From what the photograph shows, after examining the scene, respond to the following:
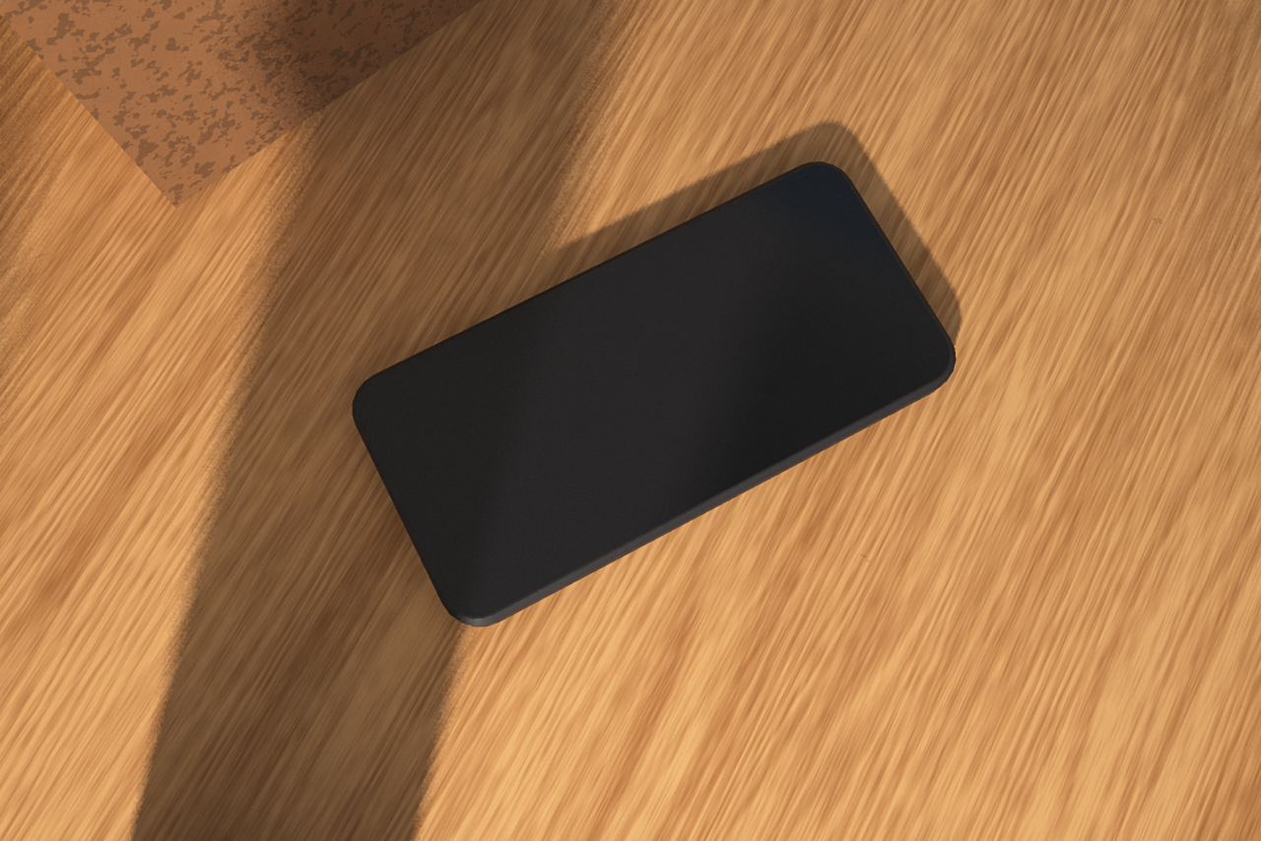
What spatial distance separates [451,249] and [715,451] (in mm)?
89

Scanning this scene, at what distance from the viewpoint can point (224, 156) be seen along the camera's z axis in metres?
0.29

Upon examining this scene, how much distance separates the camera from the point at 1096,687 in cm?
26.7

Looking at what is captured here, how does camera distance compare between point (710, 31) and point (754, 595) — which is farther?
point (710, 31)

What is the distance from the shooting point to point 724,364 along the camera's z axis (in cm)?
27.7

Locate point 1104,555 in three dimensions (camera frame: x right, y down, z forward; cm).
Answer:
(11.8, 3.4, 27.5)

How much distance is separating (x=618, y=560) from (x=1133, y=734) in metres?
0.13

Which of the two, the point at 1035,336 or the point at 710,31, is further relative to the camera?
the point at 710,31

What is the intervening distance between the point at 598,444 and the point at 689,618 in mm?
48

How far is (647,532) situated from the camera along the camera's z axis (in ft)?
0.88

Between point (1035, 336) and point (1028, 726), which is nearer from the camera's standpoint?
point (1028, 726)

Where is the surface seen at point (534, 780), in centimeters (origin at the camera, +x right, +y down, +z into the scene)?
(-2.3, 8.5, 26.0)

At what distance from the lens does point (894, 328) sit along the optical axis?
0.28 metres

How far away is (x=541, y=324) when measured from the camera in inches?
10.98

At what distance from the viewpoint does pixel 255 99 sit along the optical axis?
0.28 meters

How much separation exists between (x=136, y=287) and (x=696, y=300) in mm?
146

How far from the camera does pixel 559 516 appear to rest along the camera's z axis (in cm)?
26.7
